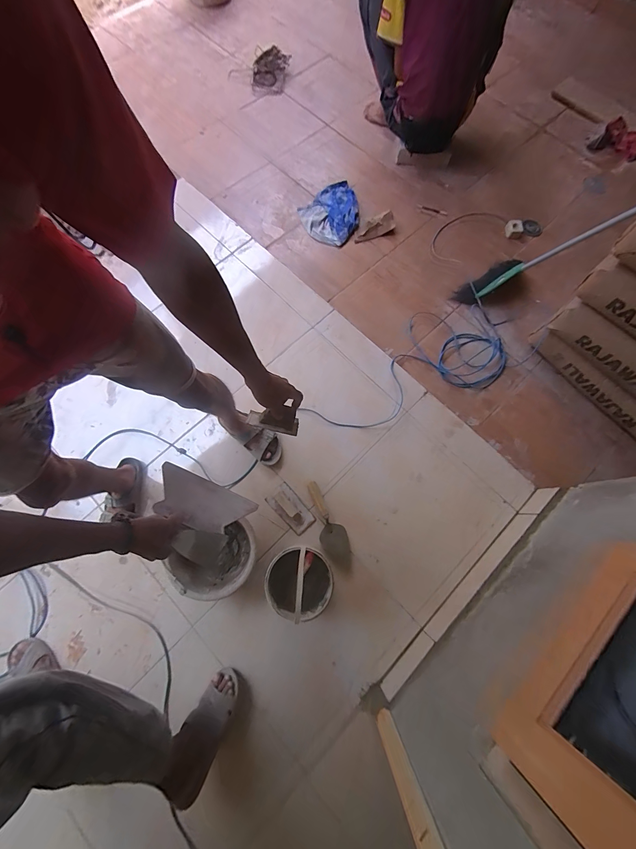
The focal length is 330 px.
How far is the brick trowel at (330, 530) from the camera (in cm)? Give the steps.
Endpoints: (317, 484), (343, 571)
Physical size ~ 30.4 cm
Size in pixels = sqrt((343 - 317)**2 + (571 - 484)**2) = 91 px
Distance from the camera = focal length * physical size / size in pixels = 330 * 30.4 / 91 = 110.2 cm
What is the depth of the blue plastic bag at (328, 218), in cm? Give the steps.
Endpoints: (309, 235), (355, 194)
Physical size ~ 27.4 cm
Size in pixels = sqrt((355 - 309)**2 + (235 - 194)**2) = 62 px
Distance from the camera = focal length * physical size / size in pixels = 330 * 27.4 / 62 = 145.8 cm
